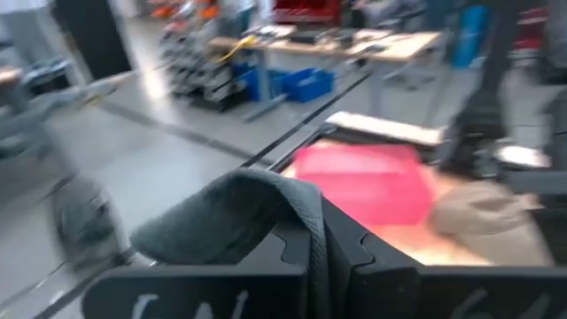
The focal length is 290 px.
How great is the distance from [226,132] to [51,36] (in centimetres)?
194.6

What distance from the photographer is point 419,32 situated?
2.637m

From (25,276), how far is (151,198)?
797 mm

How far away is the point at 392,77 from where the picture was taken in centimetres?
404.6

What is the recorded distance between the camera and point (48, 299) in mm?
1370

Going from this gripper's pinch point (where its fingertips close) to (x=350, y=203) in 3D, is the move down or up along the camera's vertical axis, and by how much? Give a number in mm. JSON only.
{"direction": "down", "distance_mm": 55}

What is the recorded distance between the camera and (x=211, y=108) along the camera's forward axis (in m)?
3.532

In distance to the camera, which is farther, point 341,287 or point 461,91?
point 461,91

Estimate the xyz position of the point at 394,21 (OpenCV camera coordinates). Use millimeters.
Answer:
(1086, -1408, 2844)

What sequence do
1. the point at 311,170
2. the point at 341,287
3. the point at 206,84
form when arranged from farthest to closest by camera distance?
the point at 206,84
the point at 311,170
the point at 341,287

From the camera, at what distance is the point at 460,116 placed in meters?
0.603

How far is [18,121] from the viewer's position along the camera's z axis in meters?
1.860

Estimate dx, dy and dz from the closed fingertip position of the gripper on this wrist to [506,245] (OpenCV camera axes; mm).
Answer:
(352, 118, 356)

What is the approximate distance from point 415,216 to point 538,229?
228 mm

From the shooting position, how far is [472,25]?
3.915 m

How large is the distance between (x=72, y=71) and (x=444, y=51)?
498.5 cm

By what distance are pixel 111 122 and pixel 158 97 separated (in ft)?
2.802

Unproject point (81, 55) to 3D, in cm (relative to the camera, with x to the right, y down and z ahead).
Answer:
(-229.5, -120.2, 317.6)

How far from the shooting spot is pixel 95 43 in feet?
10.633

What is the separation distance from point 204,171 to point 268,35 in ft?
4.985

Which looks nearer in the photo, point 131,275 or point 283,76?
point 131,275

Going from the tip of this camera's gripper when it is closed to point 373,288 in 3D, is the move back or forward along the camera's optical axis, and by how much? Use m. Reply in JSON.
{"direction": "back", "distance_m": 0.060}

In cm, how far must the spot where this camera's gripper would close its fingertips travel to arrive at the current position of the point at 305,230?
3.3

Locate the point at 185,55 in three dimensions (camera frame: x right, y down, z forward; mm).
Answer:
(-1206, -1289, 3431)

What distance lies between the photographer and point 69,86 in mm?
3183

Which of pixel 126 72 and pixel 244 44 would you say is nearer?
pixel 244 44

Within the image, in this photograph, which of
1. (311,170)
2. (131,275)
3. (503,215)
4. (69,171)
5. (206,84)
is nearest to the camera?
(131,275)
